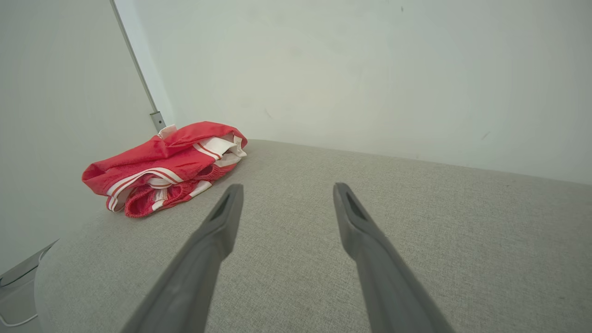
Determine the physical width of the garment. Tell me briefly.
It measures about 114 millimetres.
